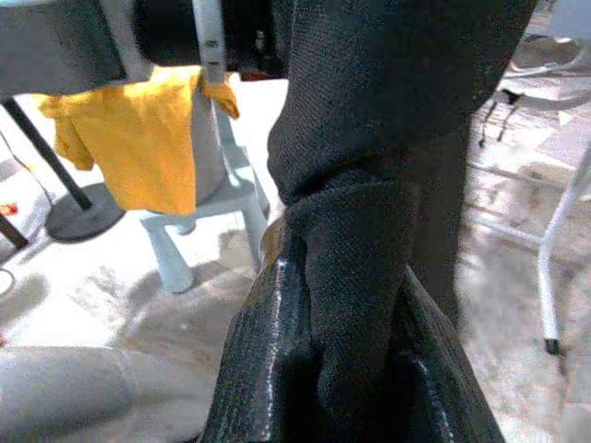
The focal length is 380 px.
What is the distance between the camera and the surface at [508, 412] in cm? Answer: 77.3 cm
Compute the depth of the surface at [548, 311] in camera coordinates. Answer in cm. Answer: 84.7 cm
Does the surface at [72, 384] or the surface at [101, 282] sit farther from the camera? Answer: the surface at [101, 282]
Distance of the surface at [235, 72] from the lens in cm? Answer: 19.0 cm
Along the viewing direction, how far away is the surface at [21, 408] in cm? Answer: 24.1 cm
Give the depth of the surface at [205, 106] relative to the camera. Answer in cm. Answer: 79.1 cm
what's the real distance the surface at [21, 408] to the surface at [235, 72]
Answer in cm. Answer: 24.8 cm
